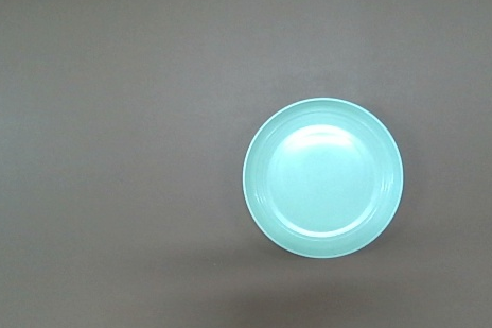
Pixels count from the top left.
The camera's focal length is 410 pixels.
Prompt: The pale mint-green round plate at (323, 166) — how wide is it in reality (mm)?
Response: 197

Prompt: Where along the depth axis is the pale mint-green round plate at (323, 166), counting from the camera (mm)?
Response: 525

